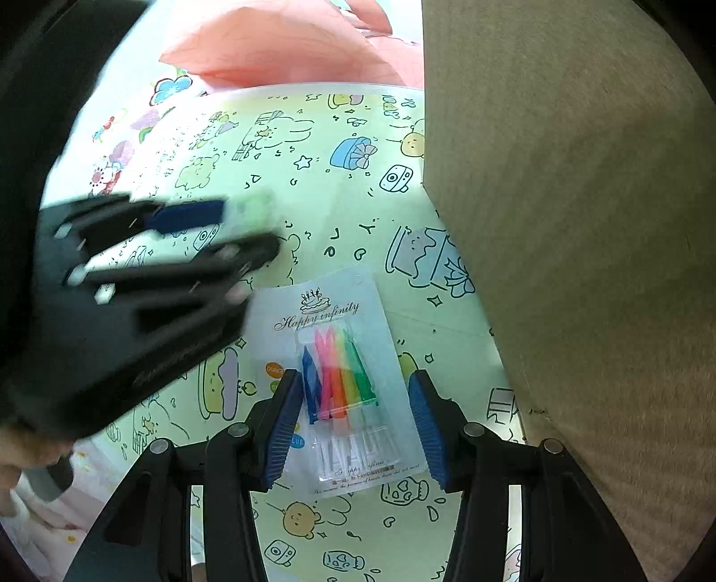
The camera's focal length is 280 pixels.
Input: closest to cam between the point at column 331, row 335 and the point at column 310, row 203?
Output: the point at column 331, row 335
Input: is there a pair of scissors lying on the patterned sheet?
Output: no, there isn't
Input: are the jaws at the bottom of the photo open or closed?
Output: they're open, with a gap between the two blue pads.
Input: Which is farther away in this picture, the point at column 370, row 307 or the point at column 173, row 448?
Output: the point at column 370, row 307
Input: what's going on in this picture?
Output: a gripper with blue-padded jaws is over a clear packet of colourful candles on a pale sheet covered in cartoon doodles, with another black gripper on the left and brown cardboard on the right.
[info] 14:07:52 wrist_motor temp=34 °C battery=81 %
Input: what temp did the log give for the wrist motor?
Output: 34 °C
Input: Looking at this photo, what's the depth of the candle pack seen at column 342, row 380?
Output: 12.9 centimetres
